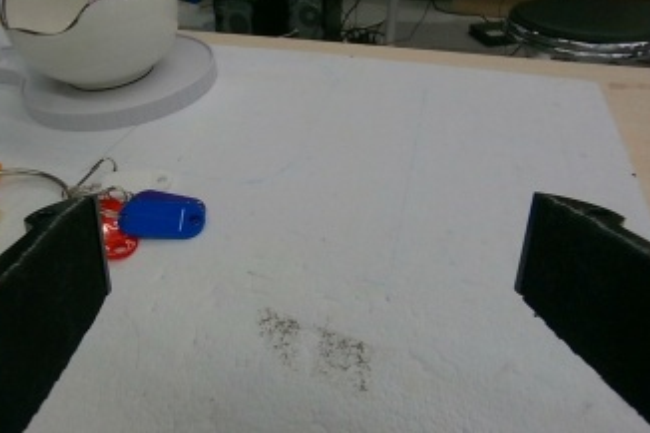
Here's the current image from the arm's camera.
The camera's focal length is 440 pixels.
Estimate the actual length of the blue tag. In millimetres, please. 45 mm
